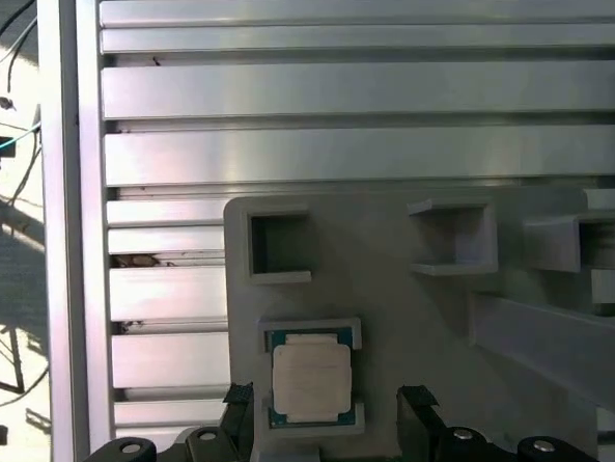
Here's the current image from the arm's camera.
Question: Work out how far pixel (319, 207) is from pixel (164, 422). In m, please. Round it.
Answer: approx 0.16 meters

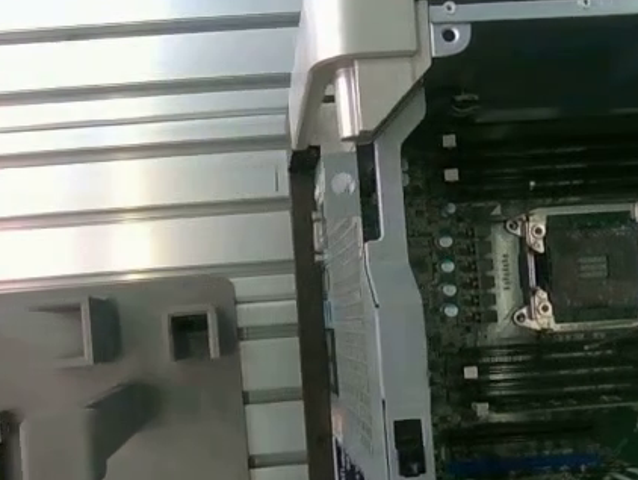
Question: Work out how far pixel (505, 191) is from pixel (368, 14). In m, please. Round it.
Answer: approx 0.19 meters

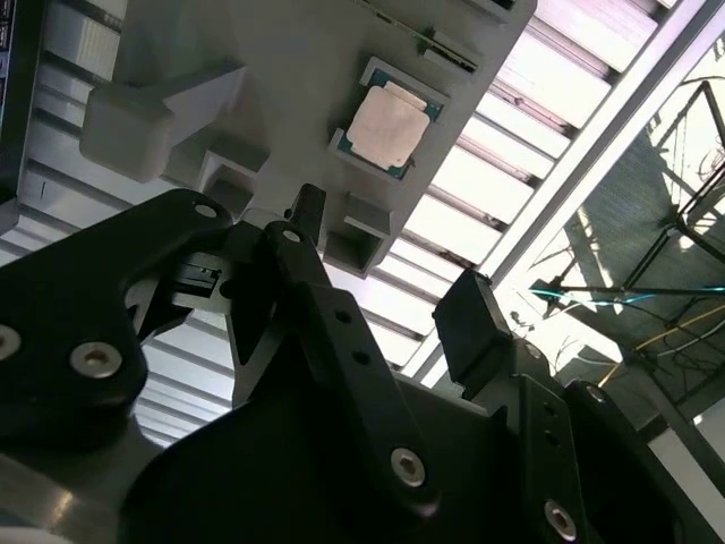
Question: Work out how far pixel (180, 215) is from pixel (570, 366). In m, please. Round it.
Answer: approx 1.58 meters

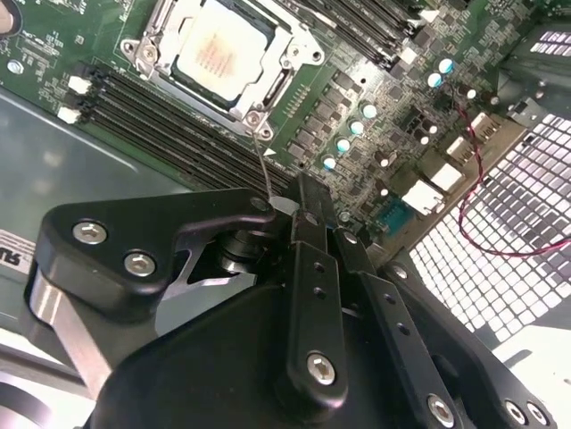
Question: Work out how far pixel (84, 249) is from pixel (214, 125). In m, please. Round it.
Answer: approx 0.18 meters

